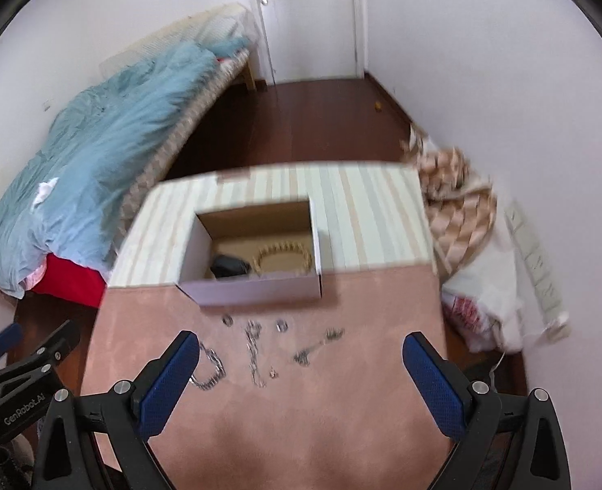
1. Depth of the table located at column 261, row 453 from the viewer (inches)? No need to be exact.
8in.
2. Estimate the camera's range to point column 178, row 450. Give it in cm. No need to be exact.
21cm.
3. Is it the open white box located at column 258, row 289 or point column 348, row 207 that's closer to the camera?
The open white box located at column 258, row 289.
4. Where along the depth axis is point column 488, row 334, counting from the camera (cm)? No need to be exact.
51cm.
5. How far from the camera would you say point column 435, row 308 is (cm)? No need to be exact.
30cm.
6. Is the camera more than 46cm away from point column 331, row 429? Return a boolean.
False
